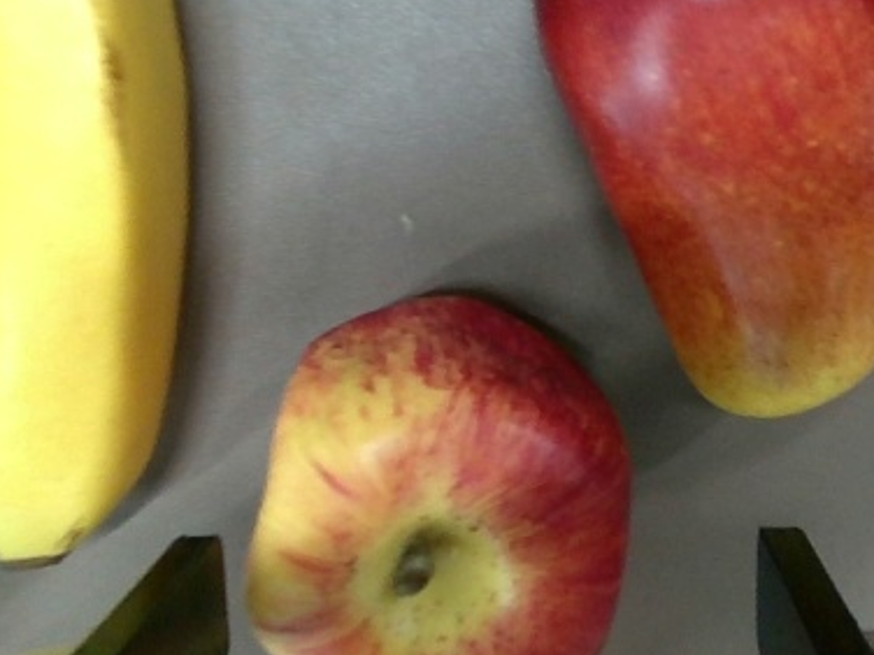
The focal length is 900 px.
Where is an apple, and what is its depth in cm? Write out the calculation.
Position in the image: (440, 540)
Edges: (268, 480), (624, 553)
Size in pixels = √((624 - 268)² + (553 - 480)²) = 363 px
Physical size ≈ 5.8 cm
Distance from the camera = focal length · physical size / size in pixels = 900 · 5.8 / 363 = 14.4 cm
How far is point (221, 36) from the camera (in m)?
0.184
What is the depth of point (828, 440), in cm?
20.6
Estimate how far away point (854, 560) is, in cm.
21.1
